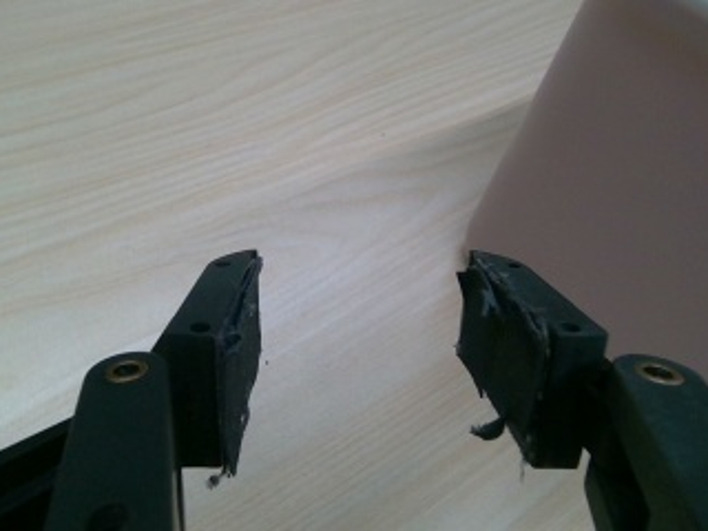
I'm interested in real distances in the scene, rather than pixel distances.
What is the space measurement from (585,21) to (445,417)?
13.4 centimetres

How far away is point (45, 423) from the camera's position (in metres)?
0.157

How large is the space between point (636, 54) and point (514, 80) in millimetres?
204

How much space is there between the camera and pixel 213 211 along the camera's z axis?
0.717ft

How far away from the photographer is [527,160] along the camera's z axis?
17.2 centimetres

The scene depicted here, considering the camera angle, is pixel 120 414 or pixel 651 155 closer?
pixel 120 414

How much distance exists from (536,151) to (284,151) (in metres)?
0.128

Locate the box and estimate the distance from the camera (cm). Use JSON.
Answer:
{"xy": [651, 200], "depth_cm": 13.8}

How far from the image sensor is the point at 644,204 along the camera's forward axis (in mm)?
140

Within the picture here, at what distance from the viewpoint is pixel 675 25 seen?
0.370 feet

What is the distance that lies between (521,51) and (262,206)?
0.227 m

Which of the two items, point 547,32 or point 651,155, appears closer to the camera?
point 651,155

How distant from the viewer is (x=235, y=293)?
0.085 metres

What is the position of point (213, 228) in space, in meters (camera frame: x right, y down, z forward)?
(-0.063, -0.016, 0.212)

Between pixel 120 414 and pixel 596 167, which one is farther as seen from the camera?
pixel 596 167

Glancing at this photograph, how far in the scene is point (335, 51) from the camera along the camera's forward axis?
30.5 centimetres

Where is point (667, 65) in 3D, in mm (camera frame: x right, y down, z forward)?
(74, -48, 119)

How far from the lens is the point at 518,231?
18.9 centimetres
